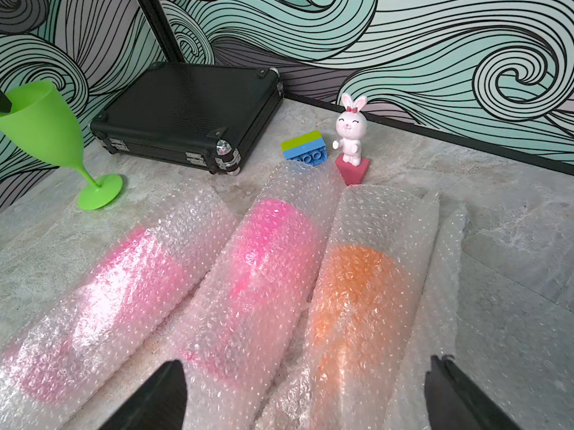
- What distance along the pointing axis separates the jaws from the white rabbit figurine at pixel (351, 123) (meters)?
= 0.361
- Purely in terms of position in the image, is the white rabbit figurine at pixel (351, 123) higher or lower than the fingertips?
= higher
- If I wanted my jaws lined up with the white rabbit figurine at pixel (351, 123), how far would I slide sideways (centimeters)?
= 7.2 right
